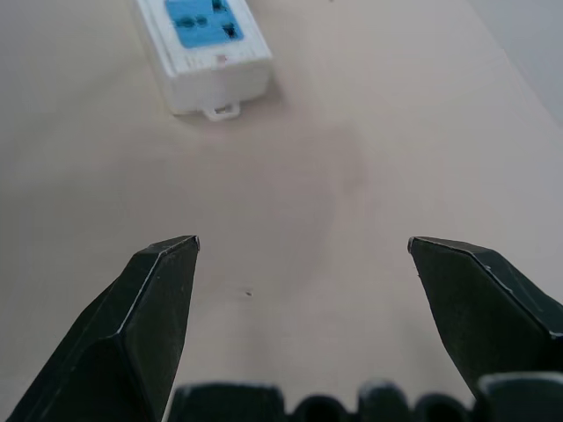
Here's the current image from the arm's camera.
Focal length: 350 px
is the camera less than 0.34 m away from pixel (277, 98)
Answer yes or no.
Yes

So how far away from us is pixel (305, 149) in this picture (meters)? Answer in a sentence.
Looking through the camera, pixel (305, 149) is about 0.215 m away.

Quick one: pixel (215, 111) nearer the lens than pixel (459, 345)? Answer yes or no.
No

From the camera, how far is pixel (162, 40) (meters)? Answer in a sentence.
From the lens, pixel (162, 40) is about 0.181 m away.

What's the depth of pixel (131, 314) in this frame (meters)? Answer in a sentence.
Measured from the camera, pixel (131, 314) is 0.061 m away.

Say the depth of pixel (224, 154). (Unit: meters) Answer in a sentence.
The scene depth at pixel (224, 154) is 0.202 m.

